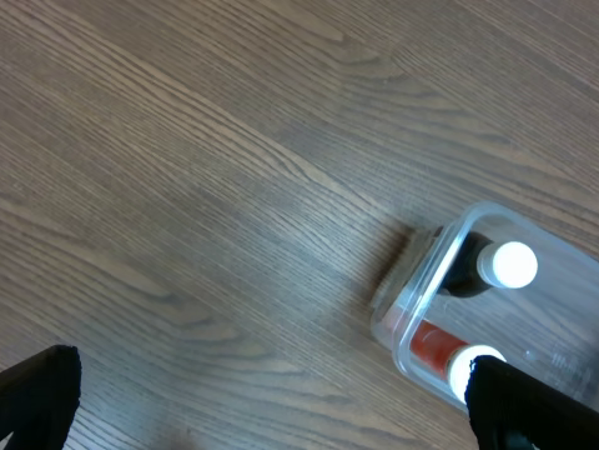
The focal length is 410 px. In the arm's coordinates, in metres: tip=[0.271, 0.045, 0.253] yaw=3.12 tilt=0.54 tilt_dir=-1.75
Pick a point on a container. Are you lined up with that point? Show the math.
Container: at (577, 326)
Going straight down, the gripper lands at: (242, 287)
Gap right in the image ≈ 0.314 m
Gap up in the image ≈ -0.034 m
Image right, in the arm's axes = (cos(yaw), sin(yaw)) = (cos(3.12), sin(3.12)) = (-1.000, 0.022)
Image up, in the arm's axes = (-sin(yaw), cos(yaw)) = (-0.022, -1.000)
Move = gap right × image right + gap up × image up = 0.314 × (-1.000, 0.022) + (-0.034) × (-0.022, -1.000) = (-0.313, 0.041) m
Target = tip + move = (0.271, 0.045) + (-0.313, 0.041) = (-0.042, 0.086) m
Distance to move = √((-0.313)² + 0.041²) = 0.316 m
Lined up (within 0.02 m)? 0.316 ≥ 0.02, so no
